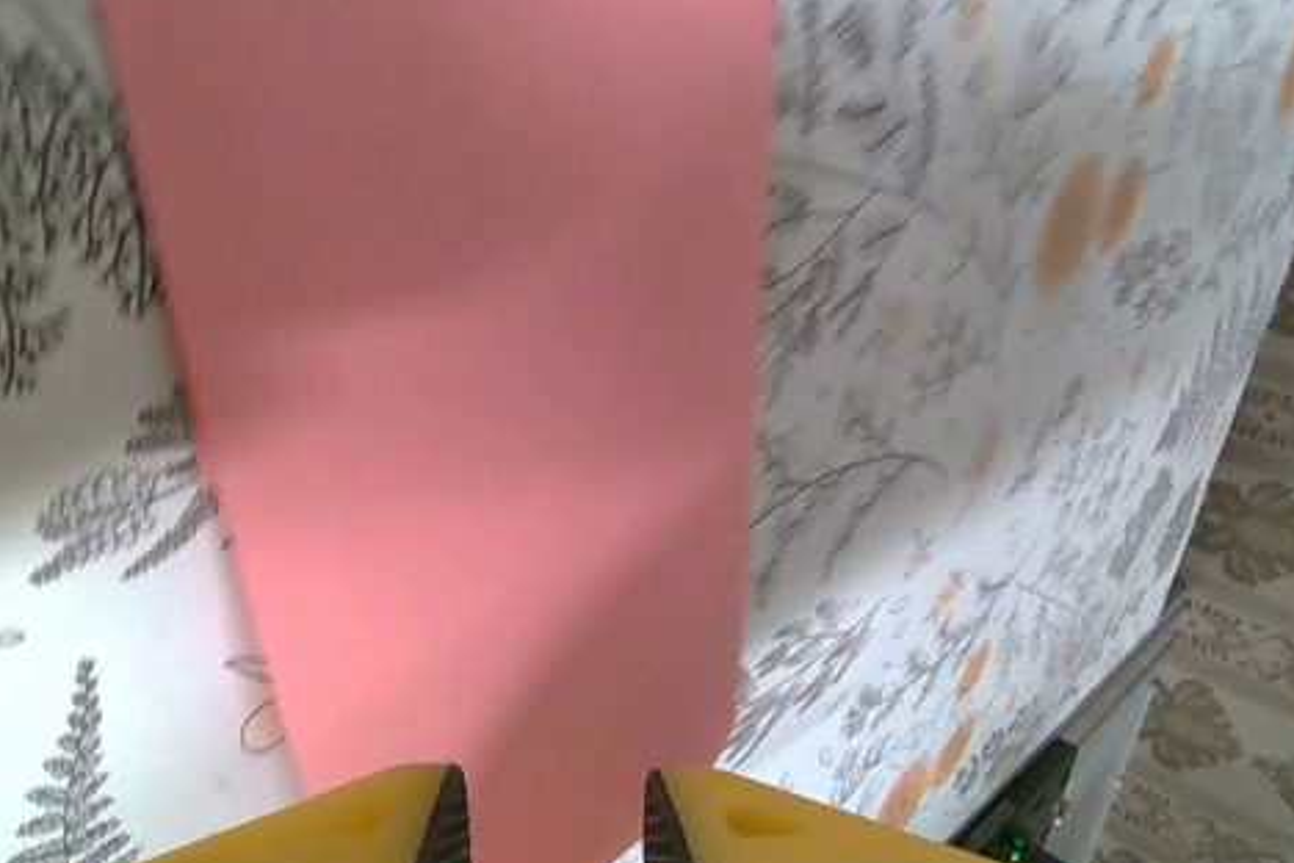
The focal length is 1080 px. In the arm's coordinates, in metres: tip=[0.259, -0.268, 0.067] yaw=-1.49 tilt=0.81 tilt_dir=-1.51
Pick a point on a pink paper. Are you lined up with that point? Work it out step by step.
Pink paper: at (438, 4)
Spot straight below the gripper: (220, 568)
Gap right in the picture ≈ 0.037 m
Gap up in the picture ≈ 0.060 m
Picture right, in the arm's axes = (cos(yaw), sin(yaw)) = (cos(-1.49), sin(-1.49)) = (0.081, -0.997)
Picture up, in the arm's axes = (-sin(yaw), cos(yaw)) = (0.997, 0.081)
Move = gap right · picture right + gap up · picture up = 0.037 · (0.081, -0.997) + 0.060 · (0.997, 0.081) = (0.063, -0.032) m
Target = tip + move = (0.259, -0.268) + (0.063, -0.032) = (0.322, -0.300) m
Distance to move = √(0.063² + (-0.032)²) = 0.071 m
Lined up (within 0.02 m)? 0.071 ≥ 0.02, so no
